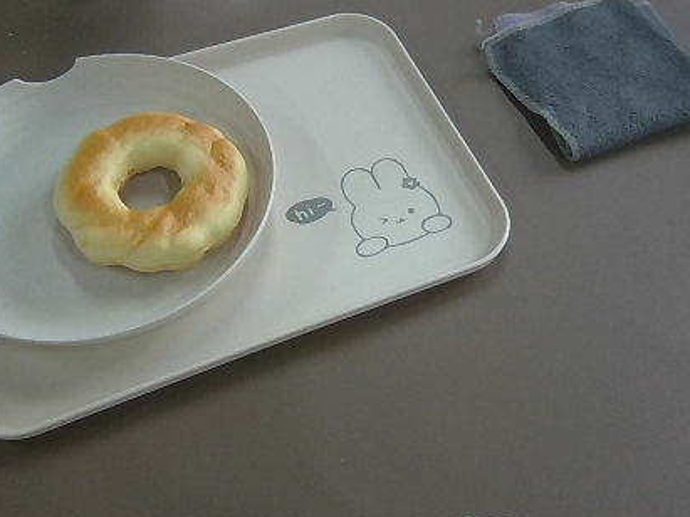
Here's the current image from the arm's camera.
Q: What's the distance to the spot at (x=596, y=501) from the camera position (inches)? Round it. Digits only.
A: 14
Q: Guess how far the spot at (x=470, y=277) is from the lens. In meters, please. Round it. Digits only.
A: 0.44
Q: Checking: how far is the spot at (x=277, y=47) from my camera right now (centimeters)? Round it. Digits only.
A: 54
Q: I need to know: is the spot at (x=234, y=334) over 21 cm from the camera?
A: yes
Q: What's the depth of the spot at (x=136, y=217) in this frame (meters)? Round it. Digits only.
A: 0.42
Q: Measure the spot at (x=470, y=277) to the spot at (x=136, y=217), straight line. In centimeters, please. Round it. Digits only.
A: 18
